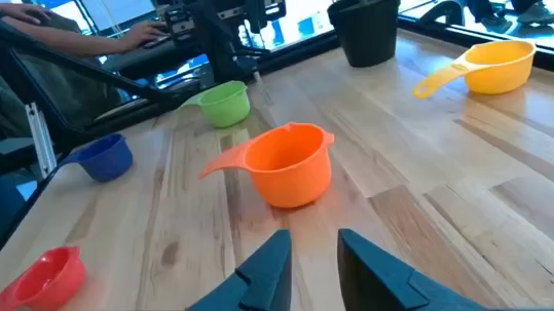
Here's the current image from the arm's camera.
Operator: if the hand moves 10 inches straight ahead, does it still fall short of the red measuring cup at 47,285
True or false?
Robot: False
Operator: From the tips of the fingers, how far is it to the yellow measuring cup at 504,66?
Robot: 14.4 inches
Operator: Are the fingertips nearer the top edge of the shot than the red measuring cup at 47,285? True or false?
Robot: True
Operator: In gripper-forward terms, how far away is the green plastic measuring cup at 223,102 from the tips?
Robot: 16.9 inches
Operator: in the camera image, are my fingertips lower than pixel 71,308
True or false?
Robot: False
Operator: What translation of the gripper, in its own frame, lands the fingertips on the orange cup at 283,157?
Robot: 0.6 inches to the left; 1.8 inches down; 10.3 inches forward
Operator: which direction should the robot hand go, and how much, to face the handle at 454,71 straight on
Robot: 7.1 inches to the right; 1.8 inches up
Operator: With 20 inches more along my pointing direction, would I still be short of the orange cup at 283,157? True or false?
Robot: False
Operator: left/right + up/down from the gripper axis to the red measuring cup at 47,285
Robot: 8.9 inches to the left; 5.3 inches down
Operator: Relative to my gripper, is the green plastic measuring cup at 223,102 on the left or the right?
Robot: Left
